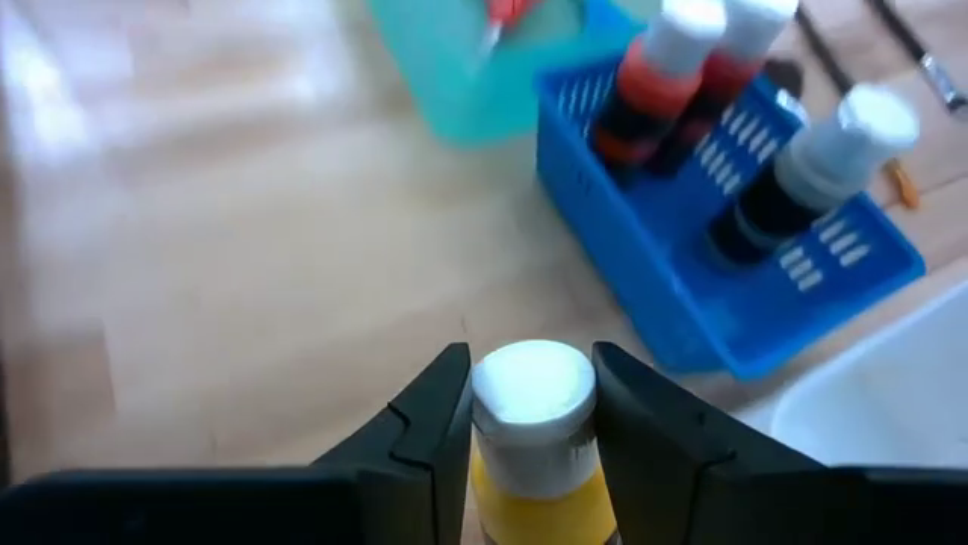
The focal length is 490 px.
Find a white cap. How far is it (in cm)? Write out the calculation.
Pixel: (684, 32)
Edge pixels: (645, 37), (720, 37)
Size in the image = 720 - 645 = 75 px
Physical size ≈ 2.7 cm
Distance from the camera = focal length · physical size / size in the image = 490 · 2.7 / 75 = 17.6 cm
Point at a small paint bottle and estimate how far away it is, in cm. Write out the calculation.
Pixel: (660, 70)
Edge pixels: (620, 65), (689, 100)
Size in the image = √((689 - 620)² + (100 - 65)²) = 77 px
Physical size ≈ 3.2 cm
Distance from the camera = focal length · physical size / size in the image = 490 · 3.2 / 77 = 20.4 cm
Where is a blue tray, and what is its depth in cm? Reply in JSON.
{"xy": [772, 297], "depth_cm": 24.7}
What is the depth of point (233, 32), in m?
0.273
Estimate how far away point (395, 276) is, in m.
0.224
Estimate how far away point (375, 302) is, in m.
0.217
